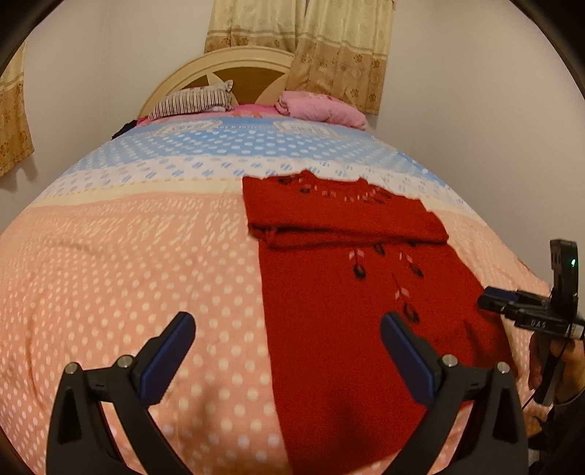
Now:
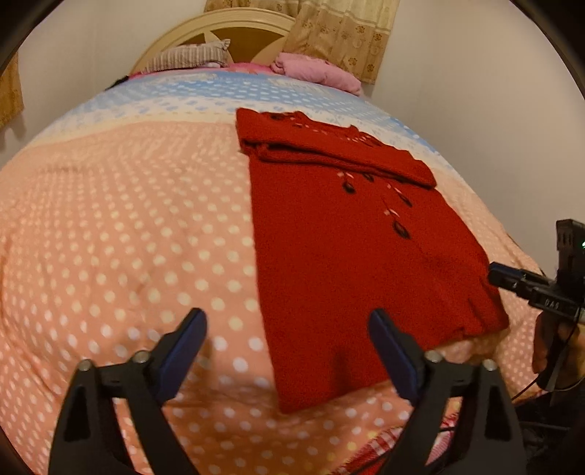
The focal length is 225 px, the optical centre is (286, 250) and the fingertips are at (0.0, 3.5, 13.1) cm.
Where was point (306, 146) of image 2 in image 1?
[316, 225]
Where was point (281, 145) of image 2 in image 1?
[290, 228]
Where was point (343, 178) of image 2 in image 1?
[354, 259]
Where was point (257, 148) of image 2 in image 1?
[266, 233]
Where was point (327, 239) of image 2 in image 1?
[337, 342]
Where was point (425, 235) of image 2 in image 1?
[434, 312]
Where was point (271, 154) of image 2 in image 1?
[280, 240]
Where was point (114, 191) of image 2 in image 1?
[129, 285]
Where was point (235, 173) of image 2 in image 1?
[245, 266]
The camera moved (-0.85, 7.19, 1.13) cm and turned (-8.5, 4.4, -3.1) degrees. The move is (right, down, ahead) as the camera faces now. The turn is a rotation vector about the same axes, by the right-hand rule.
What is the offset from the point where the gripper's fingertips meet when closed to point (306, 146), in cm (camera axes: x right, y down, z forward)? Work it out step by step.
Same point in image 1: (316, 225)
Lens distortion: too large to triangulate
Depth by eye ~ 30.6 cm
Right of the camera ~ 2.9 cm
Down from the camera ~ -15.3 cm
From the fingertips = (right, down, depth) - fingertips = (2.9, -15.3, 30.6) - (0.0, 3.5, 13.1) = (2.9, -18.8, 17.5) cm
Between the fingers? no
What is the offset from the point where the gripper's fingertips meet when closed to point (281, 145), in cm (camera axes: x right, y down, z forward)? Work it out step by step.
Same point in image 1: (290, 228)
Lens distortion: too large to triangulate
Depth by eye ~ 30.5 cm
Right of the camera ~ -0.8 cm
Down from the camera ~ -15.4 cm
From the fingertips = (right, down, depth) - fingertips = (-0.8, -15.4, 30.5) - (0.0, 3.5, 13.1) = (-0.8, -18.9, 17.4) cm
Between the fingers? no
